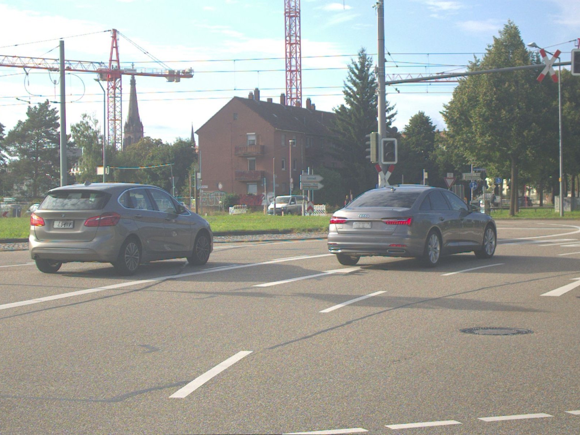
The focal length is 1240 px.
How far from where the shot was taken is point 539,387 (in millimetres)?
9599

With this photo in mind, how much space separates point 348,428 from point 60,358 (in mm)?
3795

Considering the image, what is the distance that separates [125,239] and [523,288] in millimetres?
6547

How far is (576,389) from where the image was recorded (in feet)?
31.5

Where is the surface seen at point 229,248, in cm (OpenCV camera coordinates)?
(-134, 69, 2764)

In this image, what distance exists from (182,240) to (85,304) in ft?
21.2

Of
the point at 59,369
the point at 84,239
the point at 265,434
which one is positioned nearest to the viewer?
the point at 265,434

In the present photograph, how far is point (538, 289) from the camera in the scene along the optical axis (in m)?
18.1

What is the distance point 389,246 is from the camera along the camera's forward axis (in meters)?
21.3

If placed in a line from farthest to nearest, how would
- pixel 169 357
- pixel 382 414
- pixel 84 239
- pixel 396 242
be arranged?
pixel 396 242, pixel 84 239, pixel 169 357, pixel 382 414

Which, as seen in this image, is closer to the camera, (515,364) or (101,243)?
(515,364)

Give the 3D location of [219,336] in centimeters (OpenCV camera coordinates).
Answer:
(-72, 121, 1272)

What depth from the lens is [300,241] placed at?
30.7 m

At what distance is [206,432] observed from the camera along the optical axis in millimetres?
7821

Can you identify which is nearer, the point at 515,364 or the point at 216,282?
the point at 515,364

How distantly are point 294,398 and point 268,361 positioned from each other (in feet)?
6.27

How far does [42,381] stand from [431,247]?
1326cm

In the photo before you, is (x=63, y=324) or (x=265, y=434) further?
(x=63, y=324)

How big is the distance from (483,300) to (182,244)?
7313mm

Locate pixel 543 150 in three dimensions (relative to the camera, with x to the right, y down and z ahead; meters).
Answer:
(15.30, -4.02, 75.16)

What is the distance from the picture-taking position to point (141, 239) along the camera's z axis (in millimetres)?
21083

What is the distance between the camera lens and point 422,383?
9.79m

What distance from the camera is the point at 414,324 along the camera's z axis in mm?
13914
